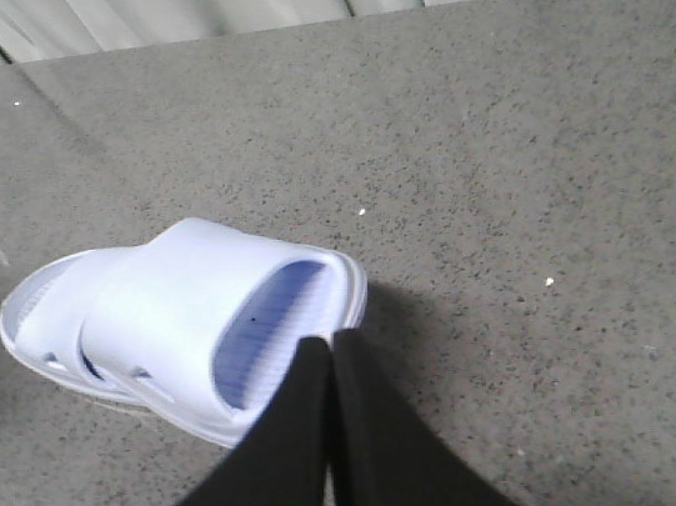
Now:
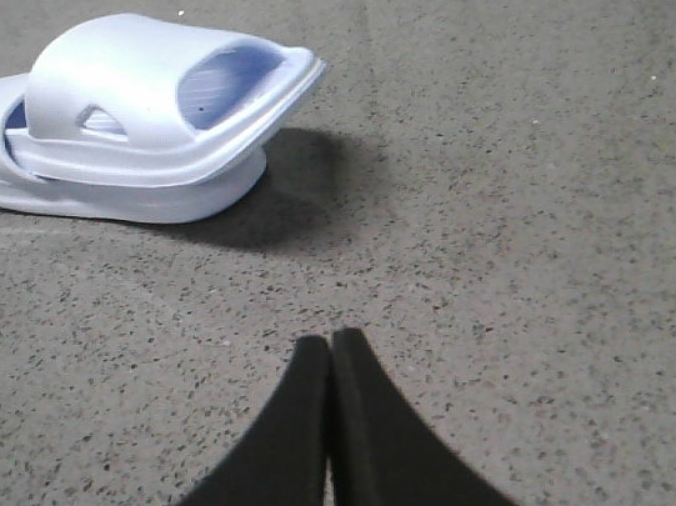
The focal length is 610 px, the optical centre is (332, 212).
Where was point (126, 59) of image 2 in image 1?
[167, 316]
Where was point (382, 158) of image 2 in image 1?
[458, 333]
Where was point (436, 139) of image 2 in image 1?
[517, 306]
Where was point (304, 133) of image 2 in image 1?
[372, 290]
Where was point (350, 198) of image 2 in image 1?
[423, 396]
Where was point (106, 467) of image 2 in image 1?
out of view
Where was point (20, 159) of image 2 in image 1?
[100, 373]
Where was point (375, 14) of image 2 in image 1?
[443, 101]
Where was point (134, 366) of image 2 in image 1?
out of view
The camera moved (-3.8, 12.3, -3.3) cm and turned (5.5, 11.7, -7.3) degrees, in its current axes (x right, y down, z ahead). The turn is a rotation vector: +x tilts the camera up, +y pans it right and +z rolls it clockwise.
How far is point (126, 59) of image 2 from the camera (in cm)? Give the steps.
In image 1: (167, 316)
Lens distortion: small
With the camera's turn undone = (167, 316) rotated by (-5.5, -11.7, 7.3) degrees = (1, 356)
Shift in y = 356 - 59 = 297 px
Pixels from centre = 356 - 212 = 144 px
Depth = (focal length * move down - pixels from centre * move ahead) / shift = (610 * 12.3 - 144 * (-3.3)) / 297 = (7503 - (-475.2)) / 297 = 7978.2 / 297 = 26.9 cm
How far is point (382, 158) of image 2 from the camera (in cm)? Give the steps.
In image 1: (458, 333)
Lens distortion: small
With the camera's turn undone = (458, 333) rotated by (-5.5, -11.7, 7.3) degrees = (313, 400)
Shift in y = 400 - 158 = 242 px
Pixels from centre = 400 - 212 = 188 px
Depth = (focal length * move down - pixels from centre * move ahead) / shift = (610 * 12.3 - 188 * (-3.3)) / 242 = (7503 - (-620.4)) / 242 = 8123.4 / 242 = 33.6 cm
